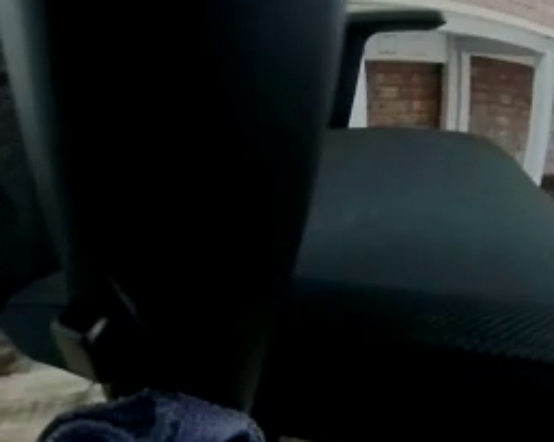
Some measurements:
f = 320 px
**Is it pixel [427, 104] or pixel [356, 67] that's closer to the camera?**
pixel [356, 67]

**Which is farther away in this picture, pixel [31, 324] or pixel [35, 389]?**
pixel [35, 389]

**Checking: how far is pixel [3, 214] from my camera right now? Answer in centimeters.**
18.3

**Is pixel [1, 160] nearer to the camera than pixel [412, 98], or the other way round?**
pixel [1, 160]

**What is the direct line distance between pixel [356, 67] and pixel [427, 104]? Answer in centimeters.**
121.9

